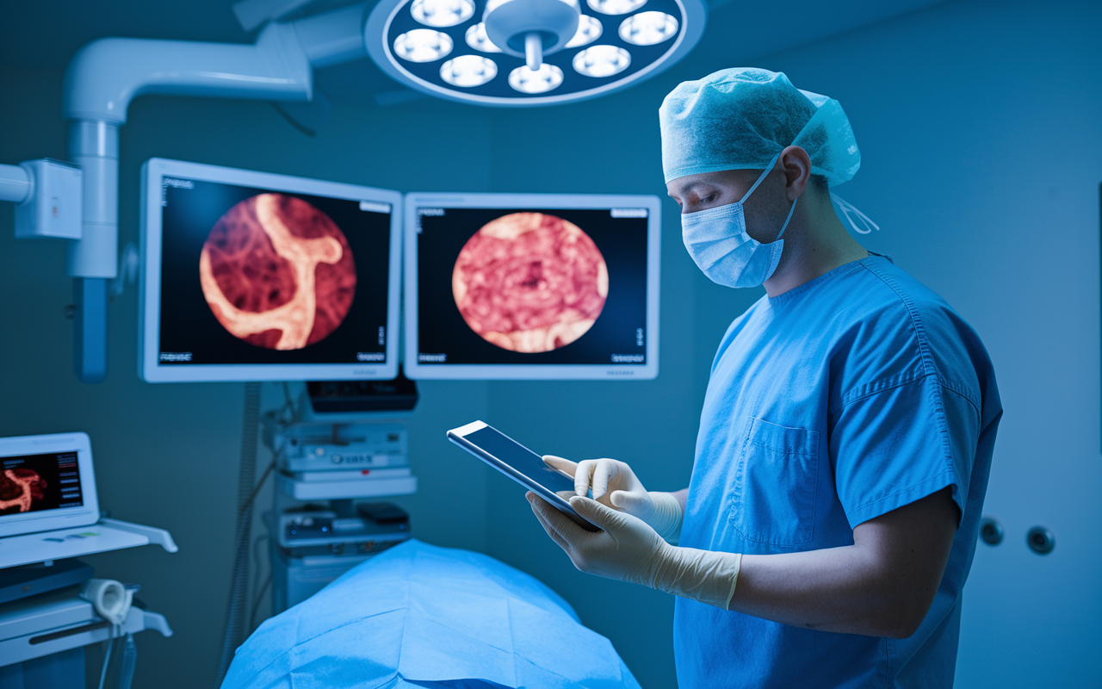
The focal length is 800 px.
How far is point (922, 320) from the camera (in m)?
0.85
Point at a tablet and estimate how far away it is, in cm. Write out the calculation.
Location: (518, 465)
Endpoints: (461, 425), (599, 530)
Apparent size = sqrt((599 - 461)^2 + (530 - 425)^2) = 173 px
Physical size: about 21.6 cm
Depth = focal length * physical size / apparent size = 800 * 21.6 / 173 = 99.9 cm
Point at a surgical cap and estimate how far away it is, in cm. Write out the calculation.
Location: (752, 125)
Endpoints: (658, 118), (852, 133)
Apparent size = sqrt((852 - 658)^2 + (133 - 118)^2) = 195 px
Physical size: about 24.6 cm
Depth = focal length * physical size / apparent size = 800 * 24.6 / 195 = 100.9 cm
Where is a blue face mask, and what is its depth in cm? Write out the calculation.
Location: (732, 243)
Endpoints: (681, 221), (779, 262)
Apparent size = sqrt((779 - 681)^2 + (262 - 221)^2) = 106 px
Physical size: about 13.7 cm
Depth = focal length * physical size / apparent size = 800 * 13.7 / 106 = 103.4 cm
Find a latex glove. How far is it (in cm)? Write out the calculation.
Location: (638, 554)
Endpoints: (526, 496), (733, 589)
Apparent size = sqrt((733 - 526)^2 + (589 - 496)^2) = 227 px
Physical size: about 25.7 cm
Depth = focal length * physical size / apparent size = 800 * 25.7 / 227 = 90.6 cm
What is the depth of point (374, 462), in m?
1.68
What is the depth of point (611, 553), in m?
0.91
